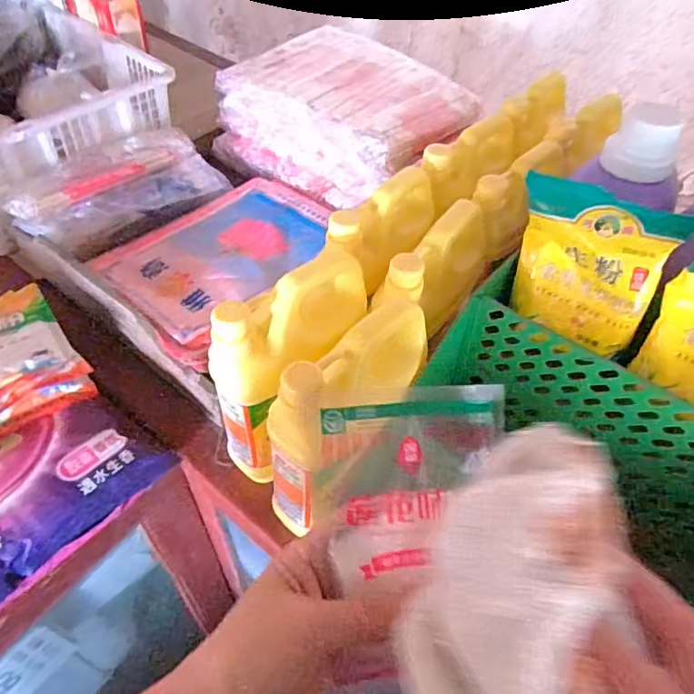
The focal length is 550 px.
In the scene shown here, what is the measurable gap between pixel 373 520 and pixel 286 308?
0.195 meters

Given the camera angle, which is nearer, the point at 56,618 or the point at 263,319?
the point at 263,319

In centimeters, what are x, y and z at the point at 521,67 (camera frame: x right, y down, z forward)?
(39.3, -62.7, 123.1)

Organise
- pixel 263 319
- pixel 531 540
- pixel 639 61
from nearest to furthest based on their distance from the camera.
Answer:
pixel 531 540 → pixel 263 319 → pixel 639 61

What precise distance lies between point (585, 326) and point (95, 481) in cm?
44.9

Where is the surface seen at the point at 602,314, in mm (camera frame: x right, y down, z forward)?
(203, -26, 436)

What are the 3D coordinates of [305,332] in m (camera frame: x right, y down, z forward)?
(-0.034, -0.011, 0.447)

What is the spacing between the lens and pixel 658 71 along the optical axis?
1089 millimetres

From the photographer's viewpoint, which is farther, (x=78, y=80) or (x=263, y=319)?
(x=78, y=80)

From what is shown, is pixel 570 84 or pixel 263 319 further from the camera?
pixel 570 84

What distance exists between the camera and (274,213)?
0.724 metres

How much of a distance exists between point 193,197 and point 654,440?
63.8 cm

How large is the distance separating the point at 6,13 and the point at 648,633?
1.104 metres

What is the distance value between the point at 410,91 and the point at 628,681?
28.61 inches

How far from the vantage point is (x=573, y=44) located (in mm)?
1156

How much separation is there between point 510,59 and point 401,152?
2.407 ft

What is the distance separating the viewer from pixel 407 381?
436mm

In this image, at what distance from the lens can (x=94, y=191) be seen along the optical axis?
0.697 meters

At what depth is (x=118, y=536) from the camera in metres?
0.568

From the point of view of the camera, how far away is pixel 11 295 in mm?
630

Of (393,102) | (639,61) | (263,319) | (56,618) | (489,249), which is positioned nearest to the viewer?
(263,319)

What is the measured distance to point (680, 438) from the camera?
1.294 ft

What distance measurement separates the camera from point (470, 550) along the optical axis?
0.179 metres
